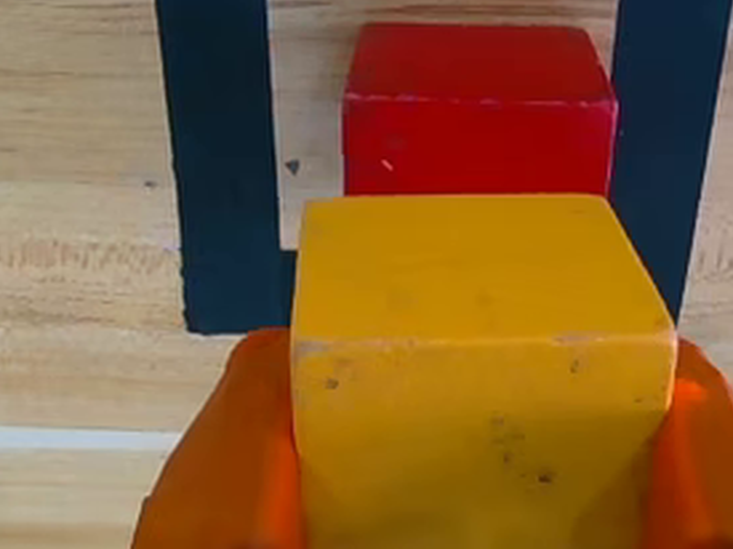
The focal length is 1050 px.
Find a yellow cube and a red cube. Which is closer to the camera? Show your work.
Yellow cube: at (475, 307), depth ≈ 11.7 cm
Red cube: at (481, 110), depth ≈ 15.2 cm
Comparison: 11.7 < 15.2
Answer: yellow cube
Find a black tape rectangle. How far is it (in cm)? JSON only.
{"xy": [209, 41], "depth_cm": 18.8}
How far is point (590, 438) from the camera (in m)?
0.120
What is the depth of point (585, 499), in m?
0.124
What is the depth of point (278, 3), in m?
0.185
